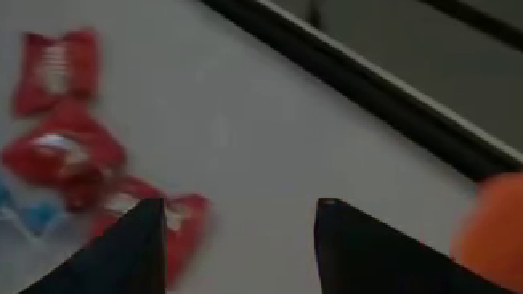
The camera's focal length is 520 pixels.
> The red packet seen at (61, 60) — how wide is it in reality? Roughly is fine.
65 mm
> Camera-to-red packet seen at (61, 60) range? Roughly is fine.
442 mm
